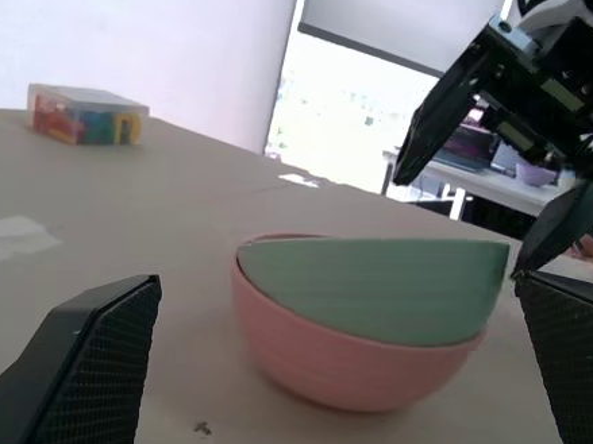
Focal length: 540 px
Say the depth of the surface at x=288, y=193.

~65.7 cm.

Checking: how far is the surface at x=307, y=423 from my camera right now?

~24.1 cm.

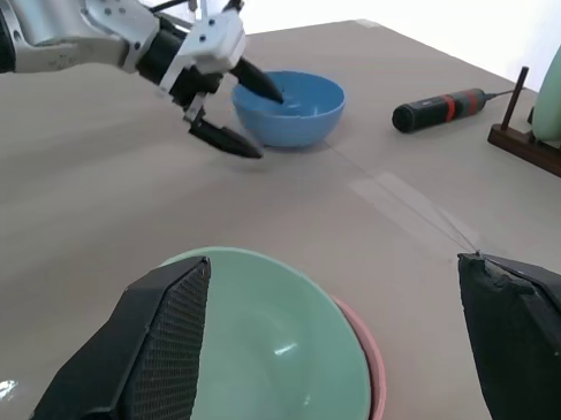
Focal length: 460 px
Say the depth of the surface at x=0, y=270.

~35.2 cm.

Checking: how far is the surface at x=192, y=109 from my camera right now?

~40.3 cm.

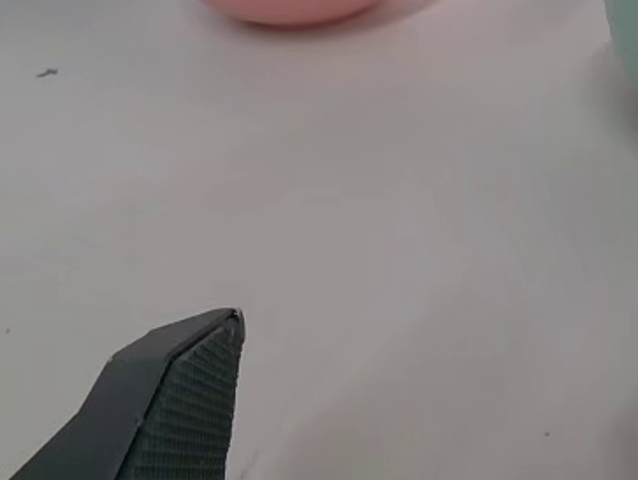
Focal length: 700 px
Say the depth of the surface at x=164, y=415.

~7.3 cm.

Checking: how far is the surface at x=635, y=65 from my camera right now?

~20.0 cm.

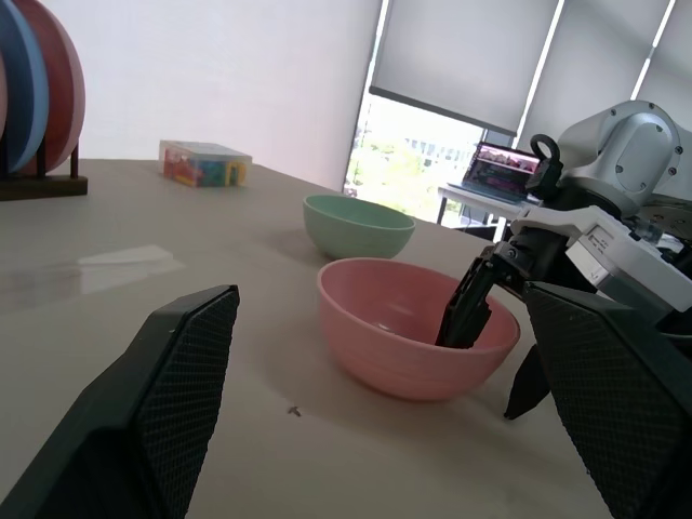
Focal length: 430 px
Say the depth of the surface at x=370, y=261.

~33.4 cm.

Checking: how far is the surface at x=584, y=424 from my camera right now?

~7.8 cm.

